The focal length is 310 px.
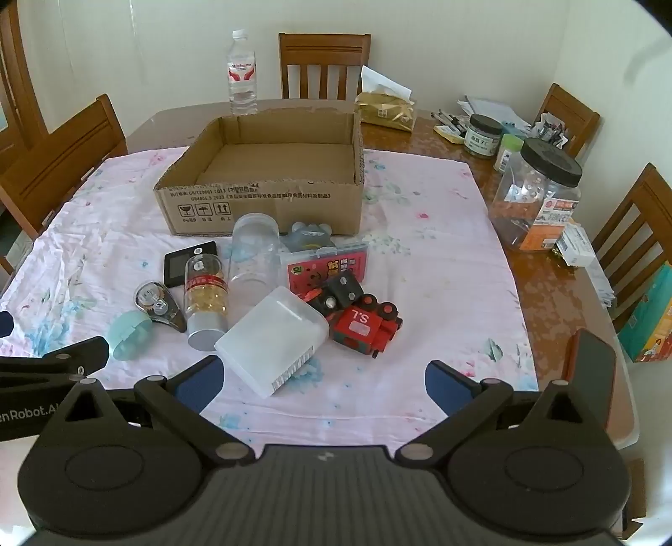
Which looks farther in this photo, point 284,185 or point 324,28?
point 324,28

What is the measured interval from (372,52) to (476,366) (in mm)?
1354

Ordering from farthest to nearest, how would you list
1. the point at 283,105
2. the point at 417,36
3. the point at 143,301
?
the point at 417,36, the point at 283,105, the point at 143,301

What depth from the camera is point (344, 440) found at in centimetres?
23.5

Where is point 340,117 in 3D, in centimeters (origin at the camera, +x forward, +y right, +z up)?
(47.8, 2.6, 29.2)

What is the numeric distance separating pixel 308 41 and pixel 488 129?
960 millimetres

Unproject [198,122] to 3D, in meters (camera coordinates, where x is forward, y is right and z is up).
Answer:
(0.632, -0.303, 0.399)

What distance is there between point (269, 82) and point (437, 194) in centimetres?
117.9

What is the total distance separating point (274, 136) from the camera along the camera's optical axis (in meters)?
0.507

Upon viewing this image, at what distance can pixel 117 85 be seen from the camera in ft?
3.715

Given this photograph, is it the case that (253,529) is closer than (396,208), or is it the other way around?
(253,529)

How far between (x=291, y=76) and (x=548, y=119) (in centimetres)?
112.0

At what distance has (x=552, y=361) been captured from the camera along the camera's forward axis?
27.4 cm

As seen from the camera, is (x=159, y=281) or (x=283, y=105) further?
(x=283, y=105)

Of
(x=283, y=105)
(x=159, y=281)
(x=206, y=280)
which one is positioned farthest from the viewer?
(x=283, y=105)

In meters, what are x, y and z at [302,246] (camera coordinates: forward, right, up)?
(0.328, -0.024, 0.044)

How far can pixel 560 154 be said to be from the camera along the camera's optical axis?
0.301 metres

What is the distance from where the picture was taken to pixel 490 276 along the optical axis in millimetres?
346

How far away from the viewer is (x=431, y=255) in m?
0.364

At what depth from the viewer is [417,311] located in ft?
1.033

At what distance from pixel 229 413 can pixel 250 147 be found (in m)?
0.449

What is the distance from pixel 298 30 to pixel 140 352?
4.507 ft

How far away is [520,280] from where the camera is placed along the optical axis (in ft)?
1.133
